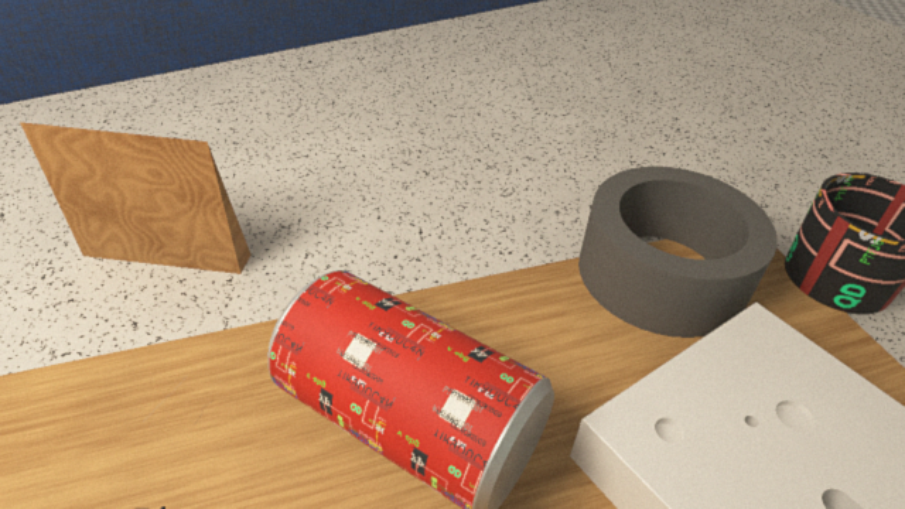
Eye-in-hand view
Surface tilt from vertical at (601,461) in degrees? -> 0
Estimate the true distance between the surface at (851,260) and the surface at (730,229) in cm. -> 6.8
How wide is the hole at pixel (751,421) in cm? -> 0.6
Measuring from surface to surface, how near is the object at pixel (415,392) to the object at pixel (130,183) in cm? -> 8.9
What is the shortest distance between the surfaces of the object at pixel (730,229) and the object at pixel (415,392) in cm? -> 9.8
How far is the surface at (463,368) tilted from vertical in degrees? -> 89
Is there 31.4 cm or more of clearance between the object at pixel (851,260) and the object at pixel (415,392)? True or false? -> false
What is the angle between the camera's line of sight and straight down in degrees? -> 48
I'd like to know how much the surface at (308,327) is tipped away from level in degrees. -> 32
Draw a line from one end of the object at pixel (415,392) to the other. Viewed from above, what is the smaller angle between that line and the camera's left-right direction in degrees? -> 33
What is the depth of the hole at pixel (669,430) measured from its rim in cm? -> 0.5
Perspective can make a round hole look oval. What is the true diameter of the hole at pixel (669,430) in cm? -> 1.3
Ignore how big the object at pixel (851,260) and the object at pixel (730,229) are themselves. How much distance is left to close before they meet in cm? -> 3.0
